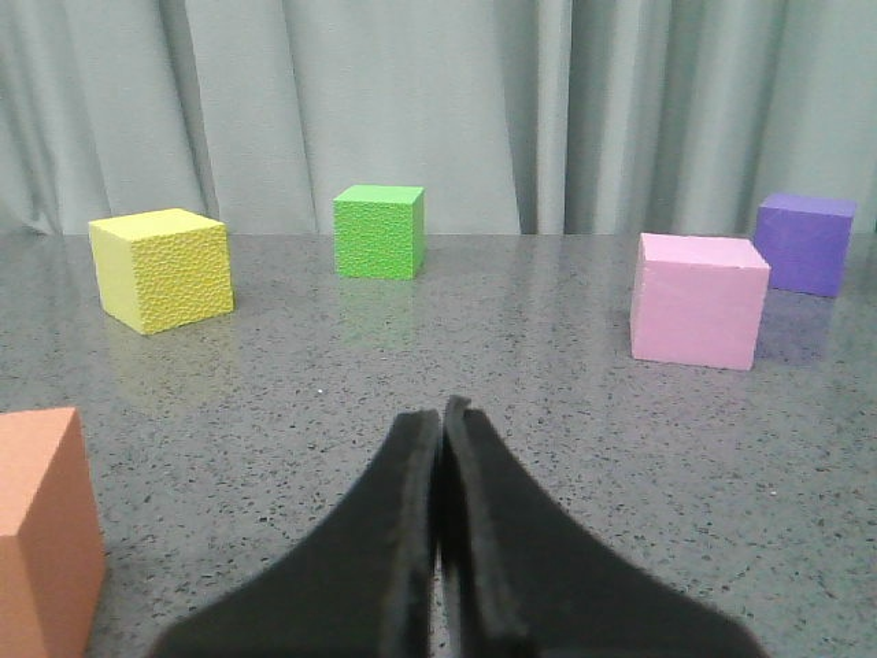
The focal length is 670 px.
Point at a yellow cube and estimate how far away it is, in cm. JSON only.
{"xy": [159, 269], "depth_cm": 40.3}
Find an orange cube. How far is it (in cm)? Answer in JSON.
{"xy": [43, 527], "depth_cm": 16.8}
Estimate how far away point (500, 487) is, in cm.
8.9
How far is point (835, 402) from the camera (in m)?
0.338
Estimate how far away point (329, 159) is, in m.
0.629
